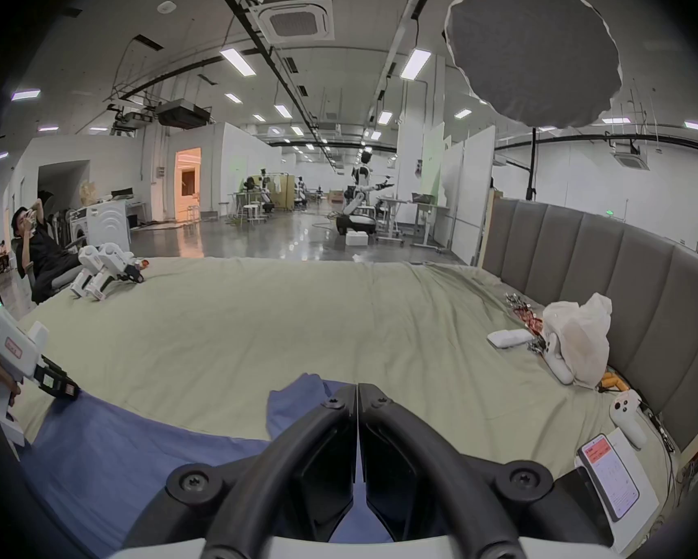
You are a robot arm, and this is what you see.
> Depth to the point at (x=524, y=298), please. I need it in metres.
The depth is 0.646 metres.
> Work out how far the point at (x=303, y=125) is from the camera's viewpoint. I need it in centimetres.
623.4 centimetres, roughly.
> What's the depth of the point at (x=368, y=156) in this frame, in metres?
Estimated at 3.668 metres.
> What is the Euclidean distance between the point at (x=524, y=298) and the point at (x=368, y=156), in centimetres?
Estimated: 375.6 centimetres.
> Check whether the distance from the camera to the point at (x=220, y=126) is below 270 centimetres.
Nope
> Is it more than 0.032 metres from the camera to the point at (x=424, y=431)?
Yep
